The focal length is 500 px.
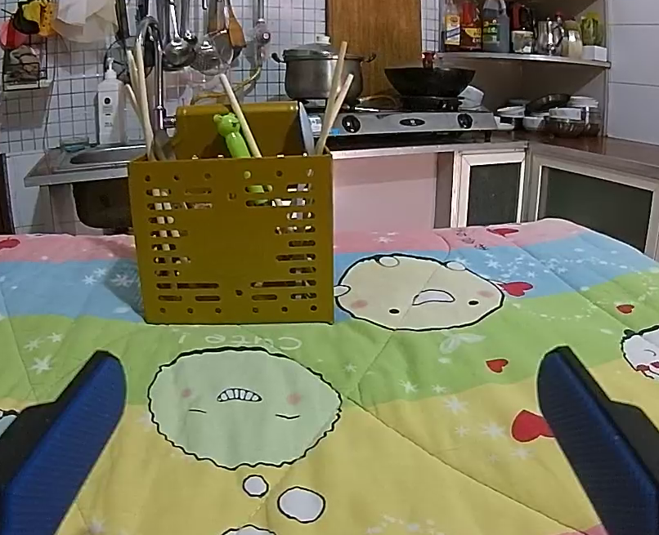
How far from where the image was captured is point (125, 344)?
33.8 centimetres

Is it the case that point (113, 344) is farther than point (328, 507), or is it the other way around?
point (113, 344)

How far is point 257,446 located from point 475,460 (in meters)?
0.110

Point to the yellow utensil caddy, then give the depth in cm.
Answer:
(234, 232), 36.3 cm

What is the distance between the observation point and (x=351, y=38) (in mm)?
1769

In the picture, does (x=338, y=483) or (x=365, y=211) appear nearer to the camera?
(x=338, y=483)

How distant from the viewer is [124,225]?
3.971 feet

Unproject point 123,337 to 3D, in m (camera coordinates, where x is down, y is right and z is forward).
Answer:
(0.055, -0.150, 0.347)

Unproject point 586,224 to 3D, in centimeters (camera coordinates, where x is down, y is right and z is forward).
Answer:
(-11.8, 80.9, 143.8)

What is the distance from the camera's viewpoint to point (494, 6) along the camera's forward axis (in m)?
1.811

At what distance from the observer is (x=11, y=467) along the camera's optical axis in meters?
0.067

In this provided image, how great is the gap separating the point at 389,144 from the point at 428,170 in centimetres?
18.6

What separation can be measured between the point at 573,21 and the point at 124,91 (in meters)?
1.783

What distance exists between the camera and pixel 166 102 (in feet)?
4.985

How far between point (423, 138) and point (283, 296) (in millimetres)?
1200

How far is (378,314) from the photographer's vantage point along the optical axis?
0.389 meters

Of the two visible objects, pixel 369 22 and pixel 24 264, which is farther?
pixel 369 22

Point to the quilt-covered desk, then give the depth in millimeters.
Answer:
(410,485), 220 millimeters

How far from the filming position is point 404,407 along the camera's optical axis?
0.278 meters
